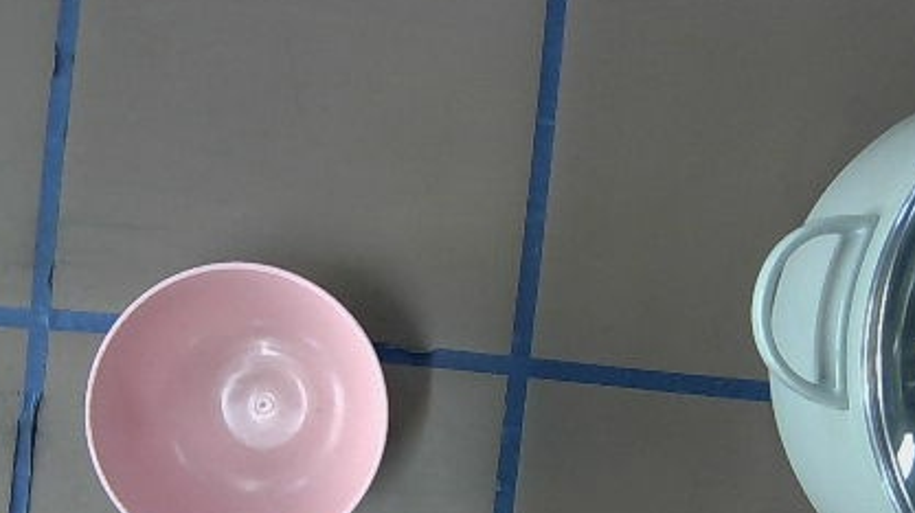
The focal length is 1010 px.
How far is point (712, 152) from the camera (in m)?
0.499
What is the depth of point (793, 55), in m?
0.497
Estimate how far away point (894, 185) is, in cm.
38.6
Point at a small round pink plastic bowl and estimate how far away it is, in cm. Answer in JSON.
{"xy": [233, 391], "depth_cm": 50.0}
